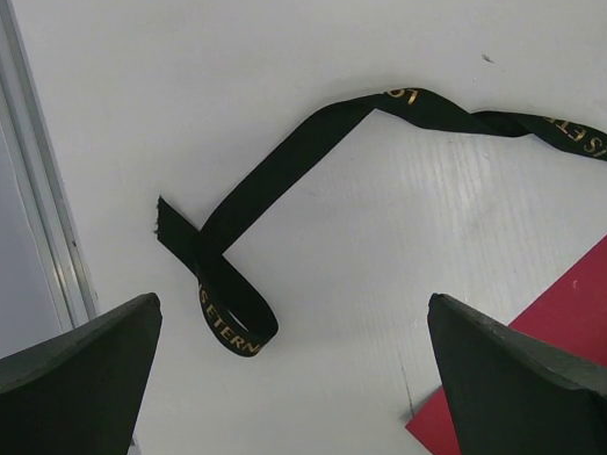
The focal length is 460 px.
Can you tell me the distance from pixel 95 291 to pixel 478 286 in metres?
0.267

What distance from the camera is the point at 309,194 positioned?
0.971ft

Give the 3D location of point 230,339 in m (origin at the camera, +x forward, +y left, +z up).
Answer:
(0.283, 0.046, -0.071)

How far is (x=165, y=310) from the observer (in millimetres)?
322

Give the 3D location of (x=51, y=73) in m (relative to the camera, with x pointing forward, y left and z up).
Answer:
(0.317, 0.175, 0.107)

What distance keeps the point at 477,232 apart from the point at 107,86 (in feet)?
0.859

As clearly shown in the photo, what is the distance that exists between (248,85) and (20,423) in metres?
0.254

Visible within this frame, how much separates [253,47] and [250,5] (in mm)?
25

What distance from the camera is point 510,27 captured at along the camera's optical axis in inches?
10.50

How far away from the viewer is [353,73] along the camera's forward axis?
0.284m

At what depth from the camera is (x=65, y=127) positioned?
12.60 inches

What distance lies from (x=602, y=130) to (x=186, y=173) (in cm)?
25.6

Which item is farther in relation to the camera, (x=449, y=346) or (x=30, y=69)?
(x=30, y=69)

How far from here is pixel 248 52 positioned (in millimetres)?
293

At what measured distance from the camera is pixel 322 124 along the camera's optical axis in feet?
0.943

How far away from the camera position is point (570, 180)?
0.886 ft

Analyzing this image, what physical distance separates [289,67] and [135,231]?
0.153 meters

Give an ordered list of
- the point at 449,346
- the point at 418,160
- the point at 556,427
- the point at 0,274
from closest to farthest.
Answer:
the point at 556,427
the point at 449,346
the point at 418,160
the point at 0,274

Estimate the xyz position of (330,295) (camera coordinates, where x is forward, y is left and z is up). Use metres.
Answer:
(0.301, -0.018, -0.045)

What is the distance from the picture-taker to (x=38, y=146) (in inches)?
13.02

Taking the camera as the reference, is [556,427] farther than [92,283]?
No

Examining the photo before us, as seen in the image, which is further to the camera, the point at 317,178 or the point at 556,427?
the point at 317,178

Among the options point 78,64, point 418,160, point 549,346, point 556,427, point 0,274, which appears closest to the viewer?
point 556,427
